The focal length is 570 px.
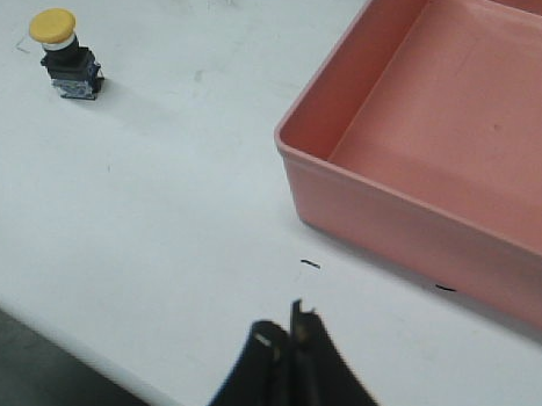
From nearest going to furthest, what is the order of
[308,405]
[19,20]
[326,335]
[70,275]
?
[308,405] < [326,335] < [70,275] < [19,20]

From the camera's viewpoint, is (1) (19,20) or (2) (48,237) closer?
(2) (48,237)

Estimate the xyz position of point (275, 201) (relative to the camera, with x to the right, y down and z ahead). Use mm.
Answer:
(4, -1, 454)

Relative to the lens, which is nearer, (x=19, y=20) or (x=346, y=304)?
(x=346, y=304)

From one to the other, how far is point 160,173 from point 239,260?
10.7cm

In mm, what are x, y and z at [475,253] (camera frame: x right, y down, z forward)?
(122, 30, 341)

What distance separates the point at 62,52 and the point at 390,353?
351 mm

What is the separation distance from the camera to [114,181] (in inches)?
18.69

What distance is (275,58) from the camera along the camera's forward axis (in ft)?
1.762

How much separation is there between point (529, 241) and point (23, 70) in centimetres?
46.9

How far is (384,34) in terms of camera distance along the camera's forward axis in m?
0.476

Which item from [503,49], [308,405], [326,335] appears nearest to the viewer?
[308,405]

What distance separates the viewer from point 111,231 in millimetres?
449

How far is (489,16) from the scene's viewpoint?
1.777 feet

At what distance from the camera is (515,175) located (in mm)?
448

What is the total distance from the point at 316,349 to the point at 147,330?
12.94 inches

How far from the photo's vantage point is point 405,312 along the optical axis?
398mm

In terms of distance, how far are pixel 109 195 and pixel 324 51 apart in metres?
0.237

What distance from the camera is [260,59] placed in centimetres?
53.8

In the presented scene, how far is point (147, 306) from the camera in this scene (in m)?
0.414

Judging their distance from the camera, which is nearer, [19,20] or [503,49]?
[503,49]

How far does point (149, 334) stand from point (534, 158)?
32.6cm

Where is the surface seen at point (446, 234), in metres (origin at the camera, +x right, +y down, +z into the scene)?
(0.104, 0.019, 0.339)
